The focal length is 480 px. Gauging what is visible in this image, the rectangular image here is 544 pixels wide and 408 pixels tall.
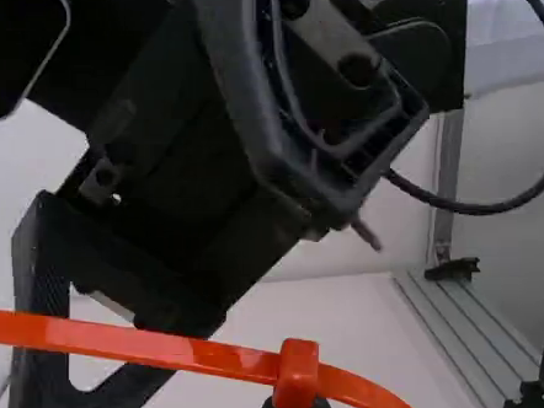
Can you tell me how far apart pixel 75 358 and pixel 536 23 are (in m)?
0.775

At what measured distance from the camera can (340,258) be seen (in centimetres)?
99.1

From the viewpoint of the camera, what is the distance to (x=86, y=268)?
13.7 cm

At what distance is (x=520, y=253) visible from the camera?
1.027 metres

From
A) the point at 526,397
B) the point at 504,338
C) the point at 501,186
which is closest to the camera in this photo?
the point at 526,397

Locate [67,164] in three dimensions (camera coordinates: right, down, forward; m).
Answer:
(-0.357, -0.069, 0.860)

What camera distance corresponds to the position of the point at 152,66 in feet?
0.437

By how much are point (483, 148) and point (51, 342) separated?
3.210 ft

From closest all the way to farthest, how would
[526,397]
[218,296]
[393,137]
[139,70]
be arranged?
[393,137], [139,70], [218,296], [526,397]

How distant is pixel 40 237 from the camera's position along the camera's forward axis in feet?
0.404

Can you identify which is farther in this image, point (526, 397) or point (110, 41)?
point (526, 397)

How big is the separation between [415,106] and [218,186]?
0.061 meters

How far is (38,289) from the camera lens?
11.2 cm

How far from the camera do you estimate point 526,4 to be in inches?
10.08

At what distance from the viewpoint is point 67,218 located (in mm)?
136

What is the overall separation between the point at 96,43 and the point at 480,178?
3.054ft

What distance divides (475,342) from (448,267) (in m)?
0.214

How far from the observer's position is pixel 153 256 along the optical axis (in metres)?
0.154

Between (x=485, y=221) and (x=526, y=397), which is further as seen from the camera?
(x=485, y=221)

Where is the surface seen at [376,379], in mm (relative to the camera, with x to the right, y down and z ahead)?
(154, 259, 685)

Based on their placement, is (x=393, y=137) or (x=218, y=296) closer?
(x=393, y=137)

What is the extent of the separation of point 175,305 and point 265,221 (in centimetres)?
3.7

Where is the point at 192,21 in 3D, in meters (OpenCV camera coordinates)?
(-0.020, -0.046, 0.127)
